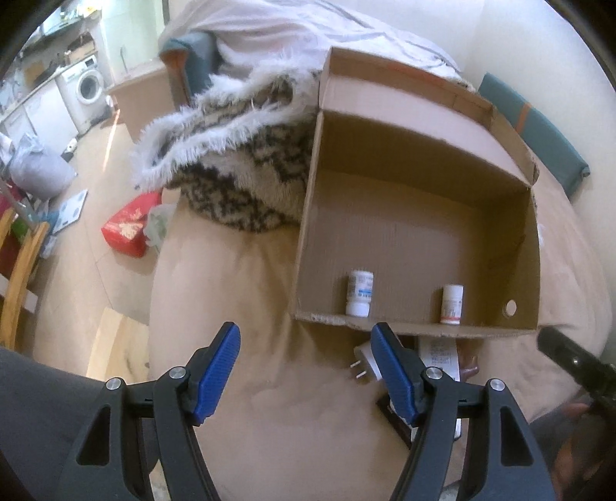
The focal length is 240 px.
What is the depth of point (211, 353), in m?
0.086
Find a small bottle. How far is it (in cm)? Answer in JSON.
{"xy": [360, 280], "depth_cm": 24.1}
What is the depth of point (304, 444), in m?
0.181
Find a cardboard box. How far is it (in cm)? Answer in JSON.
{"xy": [422, 178], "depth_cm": 25.8}
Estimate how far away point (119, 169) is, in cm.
103.5
